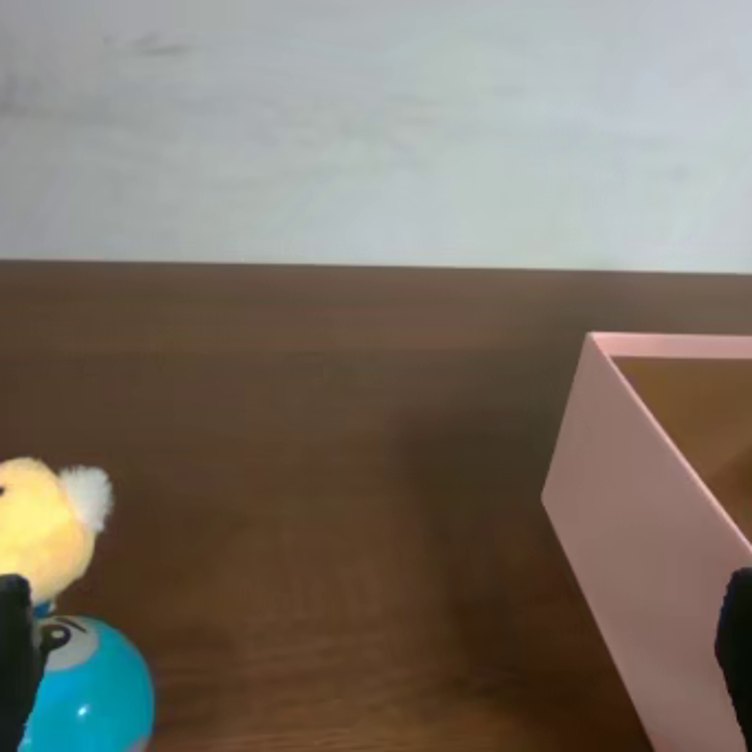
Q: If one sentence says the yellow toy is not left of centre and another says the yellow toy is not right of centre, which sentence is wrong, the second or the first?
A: the first
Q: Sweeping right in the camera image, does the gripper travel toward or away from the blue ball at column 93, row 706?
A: away from
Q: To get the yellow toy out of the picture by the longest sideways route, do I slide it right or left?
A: right
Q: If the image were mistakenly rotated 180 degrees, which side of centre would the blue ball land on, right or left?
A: right
